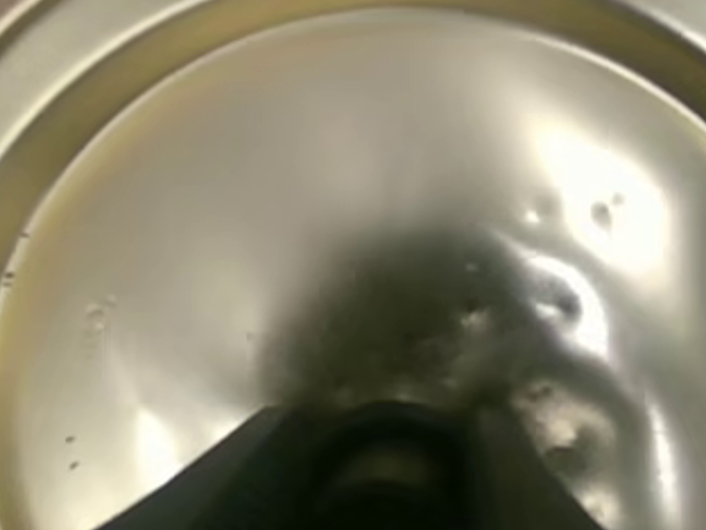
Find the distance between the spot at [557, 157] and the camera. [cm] Depth: 13 centimeters.
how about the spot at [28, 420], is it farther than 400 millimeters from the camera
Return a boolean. false
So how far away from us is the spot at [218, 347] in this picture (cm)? Somewhere near 14 centimeters.
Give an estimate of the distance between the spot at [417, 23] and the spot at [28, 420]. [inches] 4 inches or so.
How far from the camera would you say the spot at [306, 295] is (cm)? 14 centimeters or so.
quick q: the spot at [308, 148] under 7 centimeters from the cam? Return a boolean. false
